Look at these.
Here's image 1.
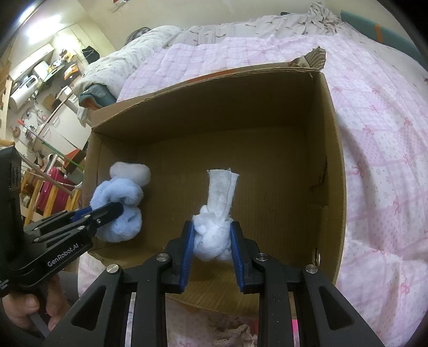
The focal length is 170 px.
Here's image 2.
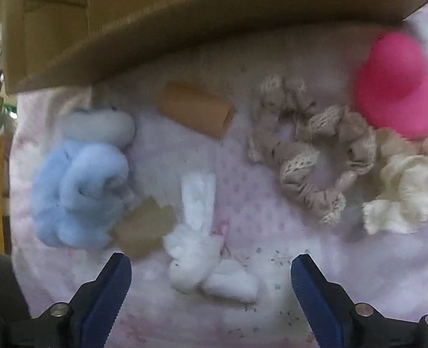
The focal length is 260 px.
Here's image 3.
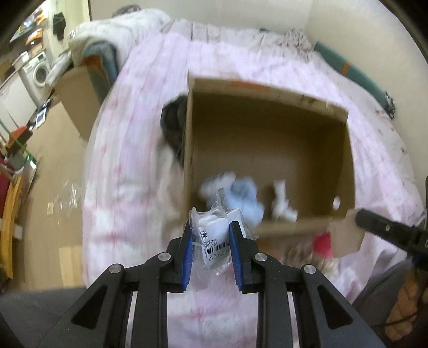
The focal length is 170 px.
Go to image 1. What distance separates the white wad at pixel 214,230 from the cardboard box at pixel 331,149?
9.8 centimetres
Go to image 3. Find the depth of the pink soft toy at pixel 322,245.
22.7 centimetres
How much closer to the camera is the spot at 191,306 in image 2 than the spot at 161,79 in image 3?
27.3 centimetres
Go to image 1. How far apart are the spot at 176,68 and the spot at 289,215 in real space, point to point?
64.3 centimetres
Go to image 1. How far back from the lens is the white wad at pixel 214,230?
10.8 centimetres
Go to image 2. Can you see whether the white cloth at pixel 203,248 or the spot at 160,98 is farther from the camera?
the spot at 160,98
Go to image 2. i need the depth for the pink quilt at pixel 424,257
9.9 centimetres
